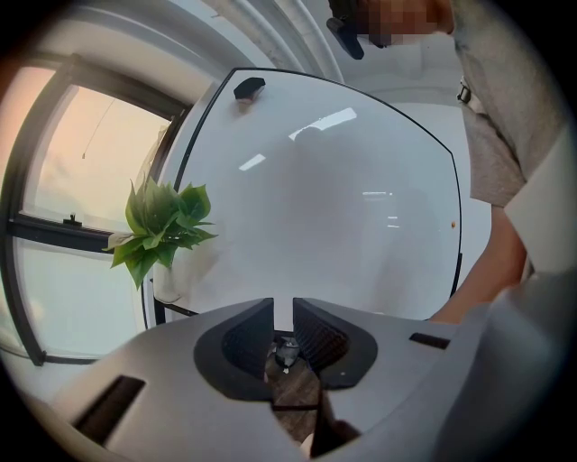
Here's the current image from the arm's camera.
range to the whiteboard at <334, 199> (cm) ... 34.2
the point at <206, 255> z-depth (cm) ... 31.2
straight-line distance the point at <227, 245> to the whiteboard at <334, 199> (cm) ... 29.5
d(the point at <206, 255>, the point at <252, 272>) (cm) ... 12.5
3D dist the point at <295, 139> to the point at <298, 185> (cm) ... 14.2
